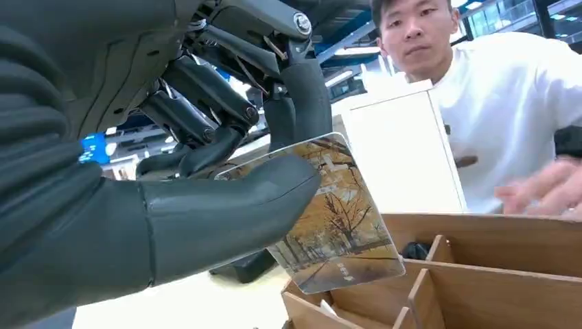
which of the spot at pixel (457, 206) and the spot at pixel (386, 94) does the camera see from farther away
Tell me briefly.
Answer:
The spot at pixel (457, 206).
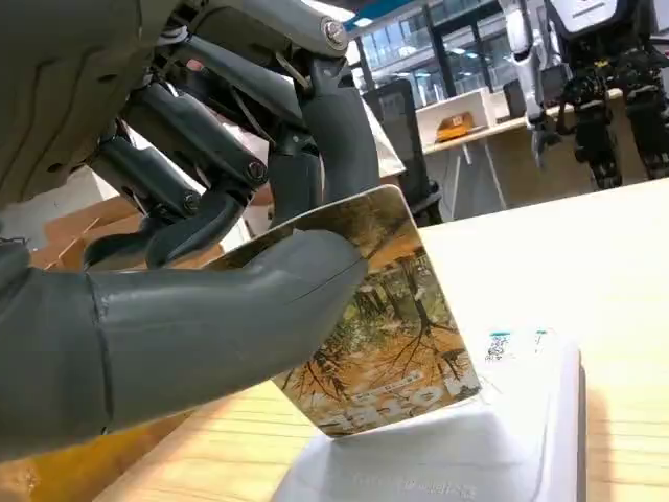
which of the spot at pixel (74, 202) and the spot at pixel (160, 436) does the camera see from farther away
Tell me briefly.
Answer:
The spot at pixel (74, 202).
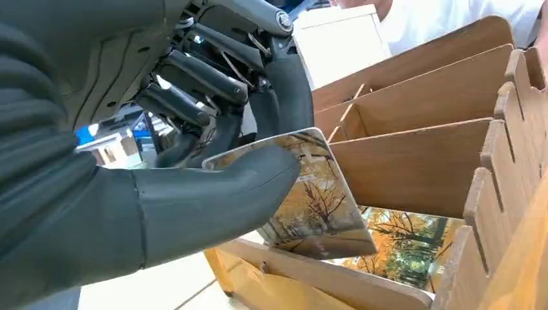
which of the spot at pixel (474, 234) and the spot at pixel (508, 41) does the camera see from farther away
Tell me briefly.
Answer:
The spot at pixel (508, 41).
